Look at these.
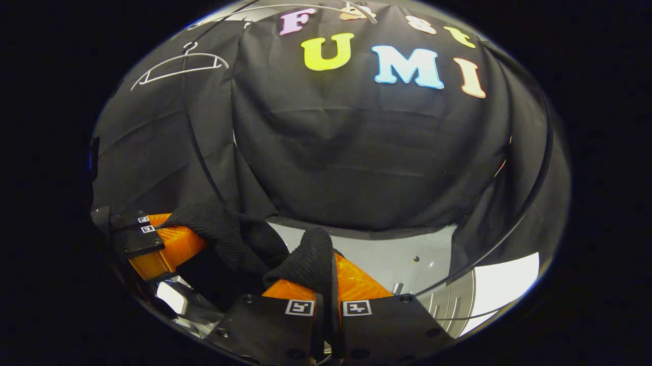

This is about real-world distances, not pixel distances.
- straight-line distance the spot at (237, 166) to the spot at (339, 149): 60.6 centimetres
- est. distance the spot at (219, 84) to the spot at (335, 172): 90.4 centimetres
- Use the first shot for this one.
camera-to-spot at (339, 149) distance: 72.6 centimetres
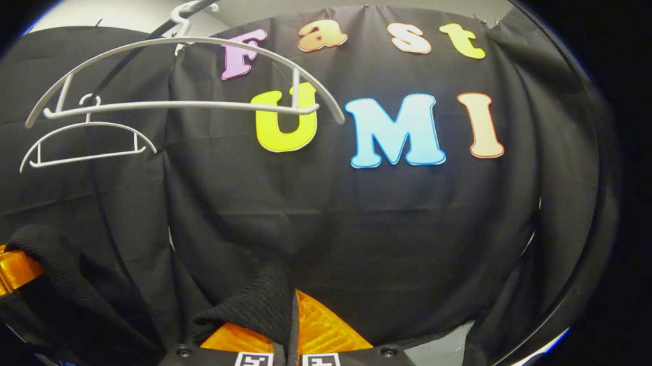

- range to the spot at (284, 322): 8.7 centimetres
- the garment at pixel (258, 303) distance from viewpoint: 9.7 centimetres
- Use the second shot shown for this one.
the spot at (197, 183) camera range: 79.6 centimetres
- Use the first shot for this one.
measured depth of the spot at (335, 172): 79.2 centimetres
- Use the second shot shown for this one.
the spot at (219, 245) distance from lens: 75.9 centimetres
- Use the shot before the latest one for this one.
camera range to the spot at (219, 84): 58.3 centimetres
